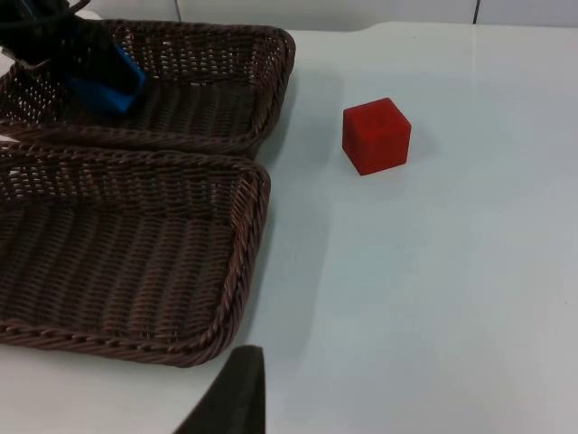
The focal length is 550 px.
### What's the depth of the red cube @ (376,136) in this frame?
It's 20.0 in away.

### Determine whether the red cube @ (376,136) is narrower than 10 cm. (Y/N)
Y

